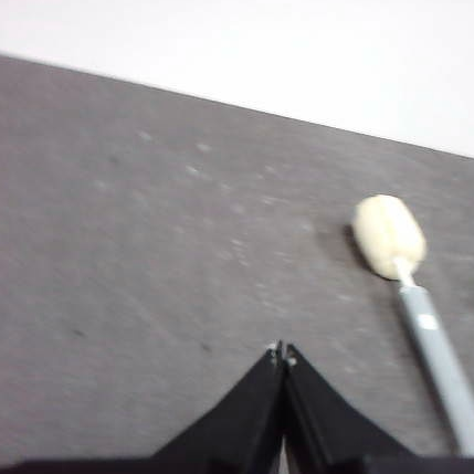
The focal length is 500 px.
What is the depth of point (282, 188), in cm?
53.5
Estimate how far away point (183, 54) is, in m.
0.67
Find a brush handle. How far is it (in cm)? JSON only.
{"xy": [469, 425], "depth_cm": 29.7}
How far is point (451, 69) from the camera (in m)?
0.76
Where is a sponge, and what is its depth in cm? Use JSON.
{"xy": [390, 240], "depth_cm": 42.6}
